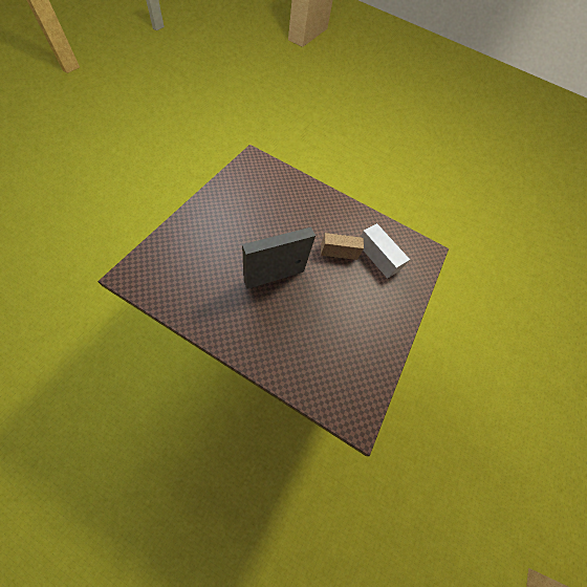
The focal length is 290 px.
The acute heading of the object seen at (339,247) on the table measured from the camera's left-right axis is 3 degrees.
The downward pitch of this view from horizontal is 62 degrees.
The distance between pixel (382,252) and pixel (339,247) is 12.8 centimeters.
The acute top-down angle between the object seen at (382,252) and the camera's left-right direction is 56 degrees.
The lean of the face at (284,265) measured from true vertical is 0 degrees.
